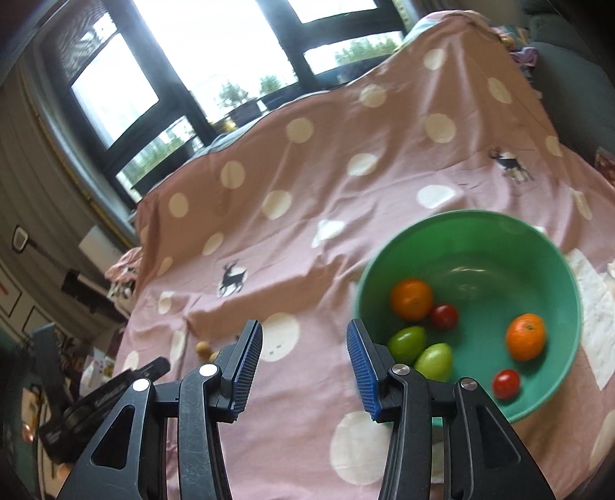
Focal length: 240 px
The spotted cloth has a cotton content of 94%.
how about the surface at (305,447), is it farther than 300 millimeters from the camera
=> no
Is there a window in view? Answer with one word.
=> Yes
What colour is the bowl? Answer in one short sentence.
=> The bowl is green.
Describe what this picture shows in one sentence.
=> A green bowl holding small red, orange and green round items sits on a pink cloth with pale spots, with black gripper jaws in front and windows behind.
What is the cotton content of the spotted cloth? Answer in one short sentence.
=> The spotted cloth has a cotton content of 94%.
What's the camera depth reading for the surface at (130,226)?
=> about 1006 millimeters
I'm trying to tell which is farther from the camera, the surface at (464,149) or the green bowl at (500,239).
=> the surface at (464,149)
